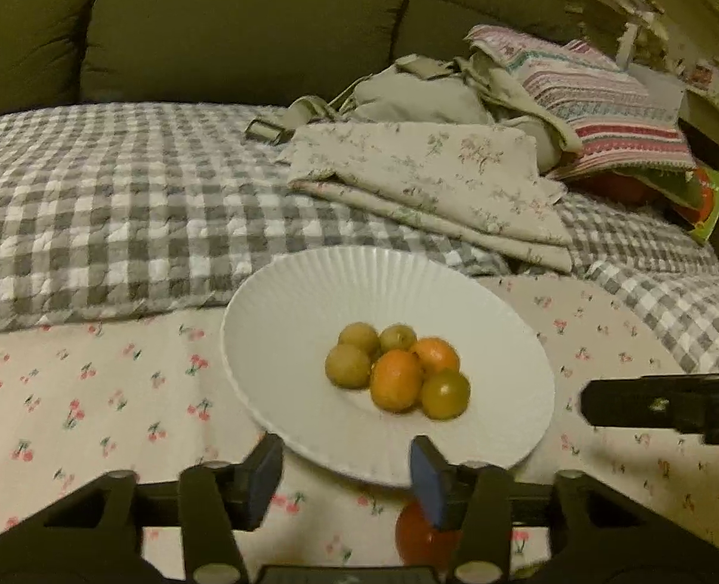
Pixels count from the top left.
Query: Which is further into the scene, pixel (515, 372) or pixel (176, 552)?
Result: pixel (515, 372)
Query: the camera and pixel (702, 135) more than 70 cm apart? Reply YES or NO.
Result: YES
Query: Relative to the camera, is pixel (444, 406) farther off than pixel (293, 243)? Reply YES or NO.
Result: NO
